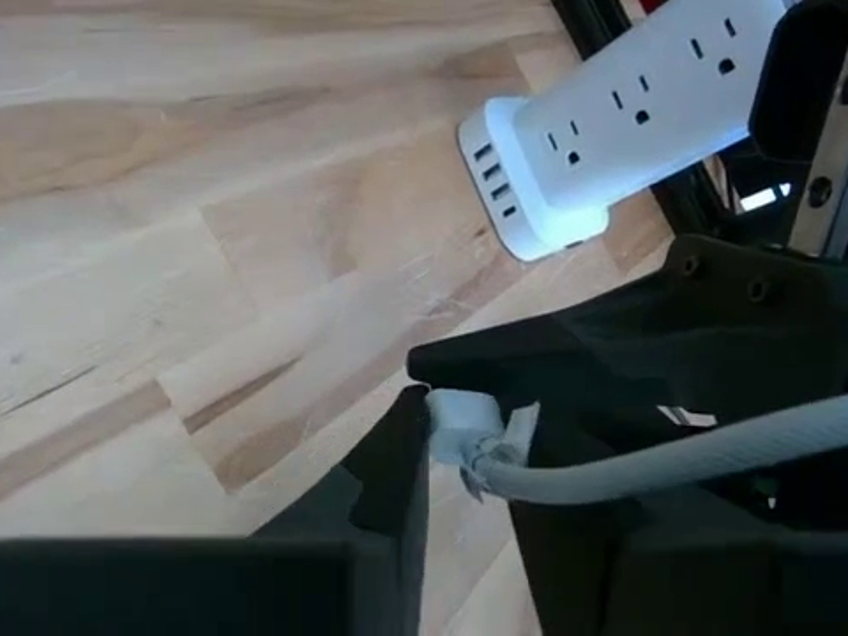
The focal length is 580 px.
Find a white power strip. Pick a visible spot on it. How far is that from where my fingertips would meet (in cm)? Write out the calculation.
Where the fingertips would meet: at (472, 418), depth ≈ 10.9 cm
White power strip: at (566, 149), depth ≈ 27.4 cm
Forward = object depth − fingertip depth = 27.4 − 10.9 = 16.5 cm
Right of the fingertips ≈ 6.1 cm
Down from the fingertips ≈ -10.0 cm
Distance = √(forward² + right² + down²) = √(16.5² + 6.1² + (-10.0)²) = 20.2 cm
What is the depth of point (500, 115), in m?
0.29
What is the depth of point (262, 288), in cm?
20.3
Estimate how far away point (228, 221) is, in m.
0.20
